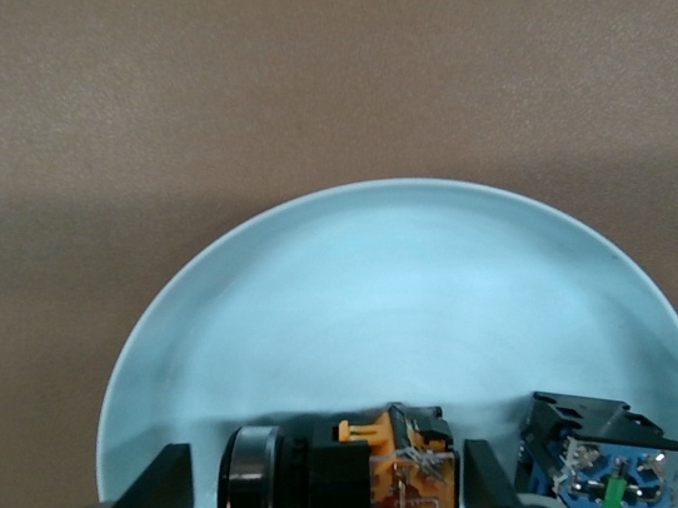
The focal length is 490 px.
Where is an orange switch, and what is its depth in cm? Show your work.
Pixel: (363, 491)
Edge pixels: (219, 483), (457, 483)
Size in pixels = 457 - 219 = 238 px
Real size ≈ 6.6 cm
Distance = focal length · real size / size in pixels = 490 · 6.6 / 238 = 13.6 cm
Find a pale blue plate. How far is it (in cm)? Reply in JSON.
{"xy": [382, 290], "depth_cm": 14.8}
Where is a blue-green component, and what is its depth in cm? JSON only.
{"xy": [607, 472], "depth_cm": 13.4}
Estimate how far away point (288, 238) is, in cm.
14.1
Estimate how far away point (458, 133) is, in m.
0.140
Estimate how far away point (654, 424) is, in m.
0.144
